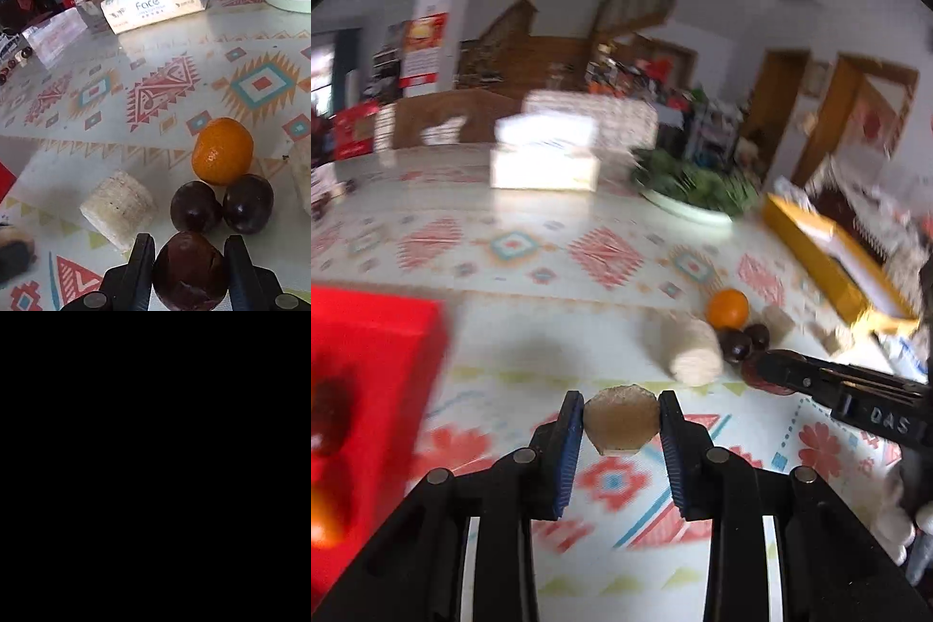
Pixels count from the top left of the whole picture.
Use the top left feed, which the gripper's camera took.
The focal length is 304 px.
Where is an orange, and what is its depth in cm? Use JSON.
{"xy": [223, 151], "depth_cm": 14.8}
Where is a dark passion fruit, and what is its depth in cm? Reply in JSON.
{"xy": [190, 273], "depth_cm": 10.0}
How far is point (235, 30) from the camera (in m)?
0.290
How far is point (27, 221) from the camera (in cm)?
21.7
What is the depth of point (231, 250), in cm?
10.8
